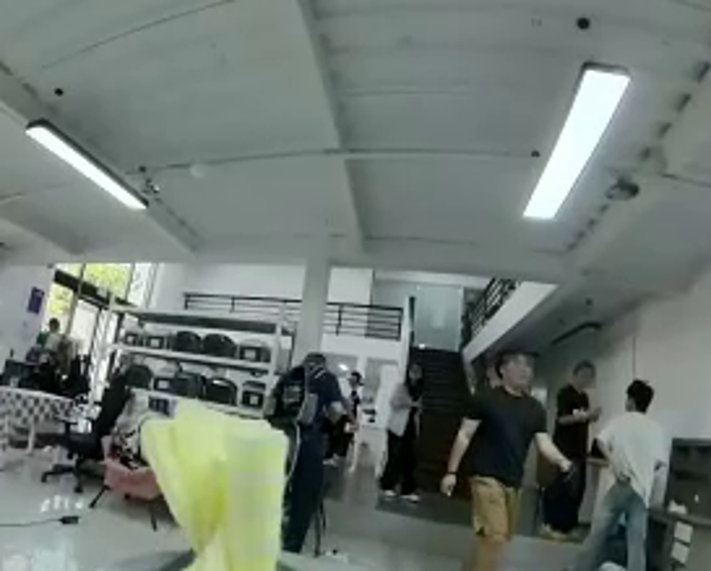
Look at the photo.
Measured from the camera, the closer of point (243, 79) and point (181, 235) is point (243, 79).
Between point (87, 118) and point (35, 199), the one that comes first in depth is point (87, 118).
From the viewpoint of this photo, point (32, 142) is 2.35 m away.
From where the picture was taken, point (449, 126) is about 2.45 m away.
From where the picture was taken, point (332, 397) is about 2.40 m away.
